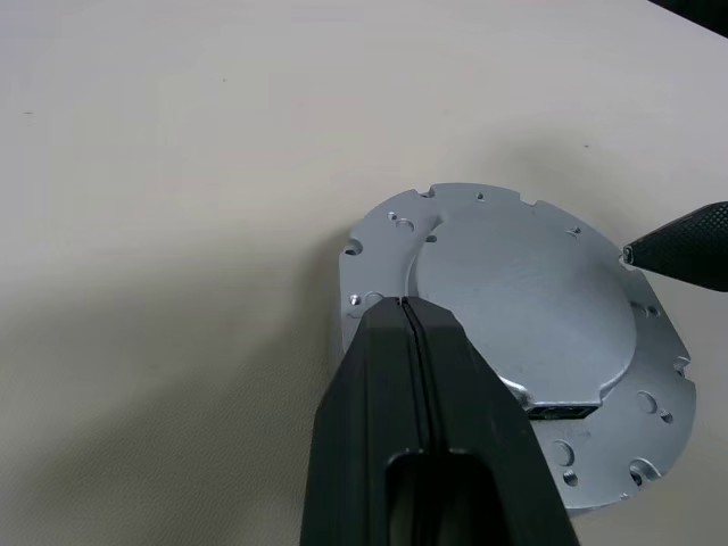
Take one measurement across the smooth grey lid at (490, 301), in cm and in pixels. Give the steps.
Real span ≈ 9.4 cm
Endpoints: (370, 213), (684, 445)
Span in the image = √((684 − 370)² + (445 − 213)²) = 390 px
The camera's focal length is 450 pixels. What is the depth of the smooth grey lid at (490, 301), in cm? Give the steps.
Distance from the camera = focal length × real span ÷ span in the image = 450 × 9.4 ÷ 390 = 10.8 cm
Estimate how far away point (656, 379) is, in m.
0.107
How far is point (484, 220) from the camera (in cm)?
12.5
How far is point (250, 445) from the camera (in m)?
0.114
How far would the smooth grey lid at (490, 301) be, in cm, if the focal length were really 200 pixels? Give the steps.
Distance from the camera = focal length × real span ÷ span in the image = 200 × 9.4 ÷ 390 = 4.8 cm
